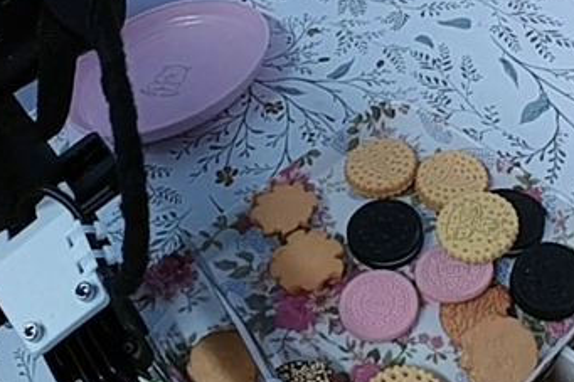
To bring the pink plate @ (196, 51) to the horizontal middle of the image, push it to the right.
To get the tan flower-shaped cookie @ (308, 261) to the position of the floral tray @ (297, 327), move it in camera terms 0.7 centimetres left, 3.6 centimetres down and 1.3 centimetres back.
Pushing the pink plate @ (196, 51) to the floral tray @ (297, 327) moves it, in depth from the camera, closer
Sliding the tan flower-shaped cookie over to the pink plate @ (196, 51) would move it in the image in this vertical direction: up.
